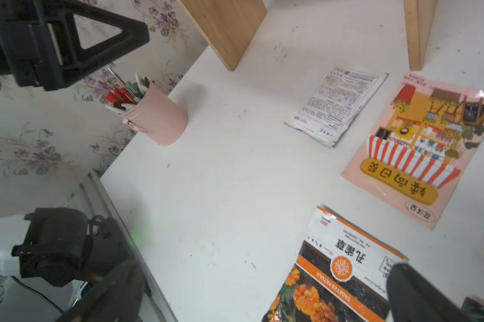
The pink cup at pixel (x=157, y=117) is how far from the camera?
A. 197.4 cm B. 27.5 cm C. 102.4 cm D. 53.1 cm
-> D.
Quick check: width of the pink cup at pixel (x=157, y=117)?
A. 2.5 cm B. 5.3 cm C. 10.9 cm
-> C.
